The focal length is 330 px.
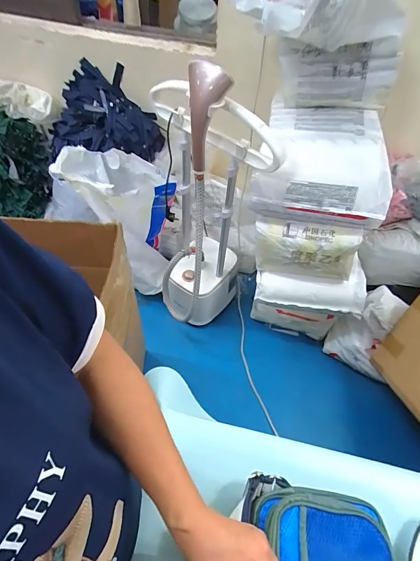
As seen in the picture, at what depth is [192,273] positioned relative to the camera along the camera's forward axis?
124.5 cm

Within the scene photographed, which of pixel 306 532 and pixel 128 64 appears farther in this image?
pixel 128 64

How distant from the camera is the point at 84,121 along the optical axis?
1.22 meters

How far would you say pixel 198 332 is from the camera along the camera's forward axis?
1349mm

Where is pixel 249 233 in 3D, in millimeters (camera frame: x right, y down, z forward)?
(180, -213, 1499)

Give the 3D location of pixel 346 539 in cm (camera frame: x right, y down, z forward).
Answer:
(15.4, 29.2, 37.3)

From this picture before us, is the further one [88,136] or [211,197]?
[211,197]

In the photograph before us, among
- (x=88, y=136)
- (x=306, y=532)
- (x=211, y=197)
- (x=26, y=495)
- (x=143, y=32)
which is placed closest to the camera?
(x=26, y=495)

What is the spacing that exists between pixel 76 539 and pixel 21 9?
151.3 centimetres

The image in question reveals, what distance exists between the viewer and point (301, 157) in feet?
2.86

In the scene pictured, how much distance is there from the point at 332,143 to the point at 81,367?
85.3cm

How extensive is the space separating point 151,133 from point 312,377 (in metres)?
1.14

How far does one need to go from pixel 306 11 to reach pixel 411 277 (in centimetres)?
89.3

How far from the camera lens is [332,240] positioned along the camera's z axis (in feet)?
3.27

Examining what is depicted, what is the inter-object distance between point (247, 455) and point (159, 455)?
0.18 m

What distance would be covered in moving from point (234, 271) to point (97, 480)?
4.187ft

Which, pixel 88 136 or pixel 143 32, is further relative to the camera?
pixel 88 136

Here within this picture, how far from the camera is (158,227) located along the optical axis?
131.3 cm

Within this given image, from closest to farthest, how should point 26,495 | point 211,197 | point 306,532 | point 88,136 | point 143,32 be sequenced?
point 26,495, point 306,532, point 143,32, point 88,136, point 211,197

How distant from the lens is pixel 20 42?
1188 millimetres

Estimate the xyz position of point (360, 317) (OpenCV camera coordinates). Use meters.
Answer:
(0.527, 0.129, 1.159)

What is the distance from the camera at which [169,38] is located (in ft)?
3.54

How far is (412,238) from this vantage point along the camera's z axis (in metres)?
1.15
